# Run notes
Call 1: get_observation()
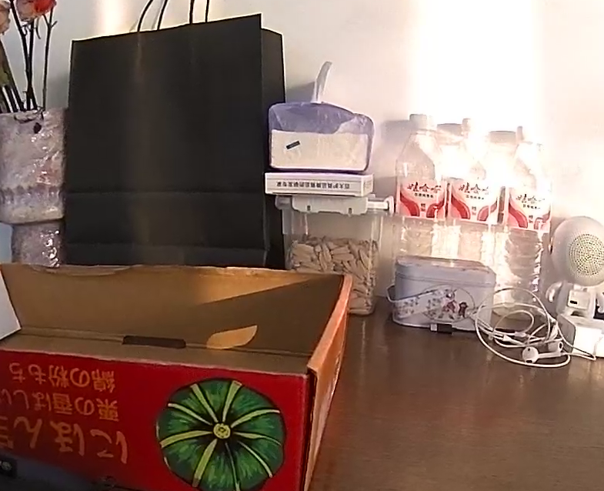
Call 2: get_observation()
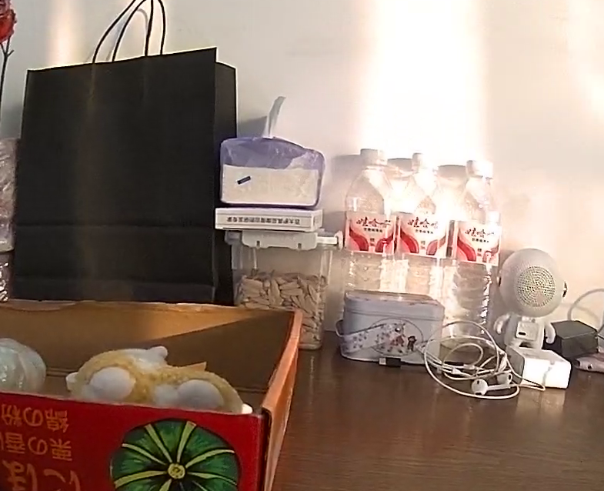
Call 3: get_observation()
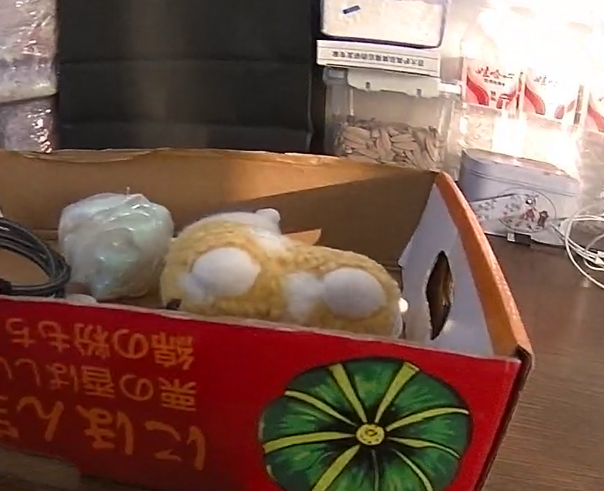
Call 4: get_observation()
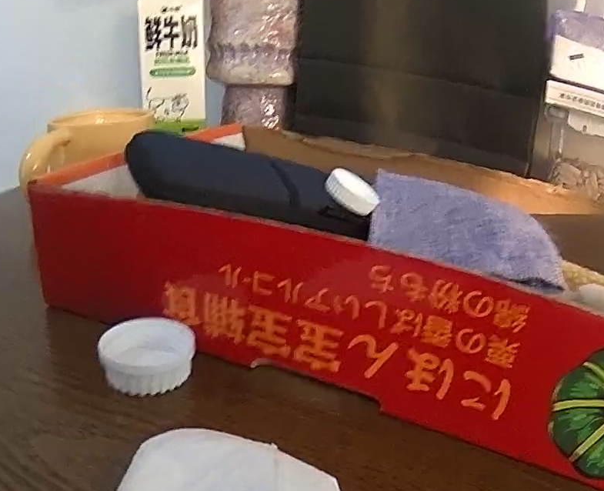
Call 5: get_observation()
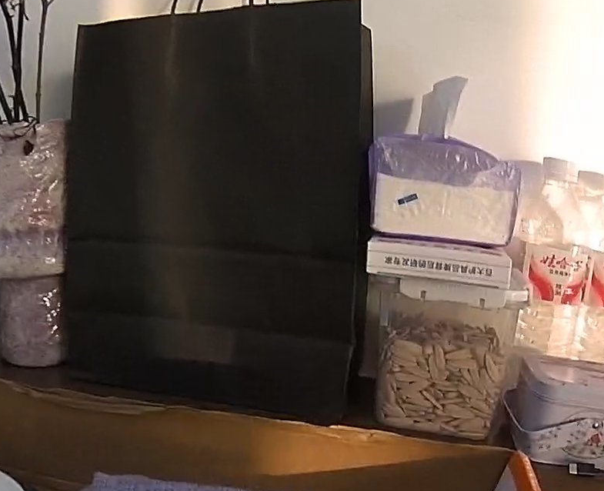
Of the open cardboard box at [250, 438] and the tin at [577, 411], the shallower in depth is the open cardboard box.
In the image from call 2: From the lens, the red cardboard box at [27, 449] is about 23.0 centimetres away.
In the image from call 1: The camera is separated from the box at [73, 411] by 24.7 centimetres.
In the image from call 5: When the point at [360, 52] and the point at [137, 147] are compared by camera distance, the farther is the point at [137, 147].
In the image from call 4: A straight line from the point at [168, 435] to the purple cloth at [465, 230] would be 19.3 centimetres long.
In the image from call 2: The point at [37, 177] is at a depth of 64.1 centimetres.
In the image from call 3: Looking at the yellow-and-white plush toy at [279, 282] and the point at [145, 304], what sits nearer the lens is the yellow-and-white plush toy at [279, 282].
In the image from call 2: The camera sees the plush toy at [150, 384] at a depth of 31.3 centimetres.
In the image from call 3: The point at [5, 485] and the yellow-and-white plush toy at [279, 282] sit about 13.0 centimetres from each other.
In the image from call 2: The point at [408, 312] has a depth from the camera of 58.5 centimetres.
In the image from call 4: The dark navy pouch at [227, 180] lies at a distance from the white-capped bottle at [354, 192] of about 7.6 centimetres.
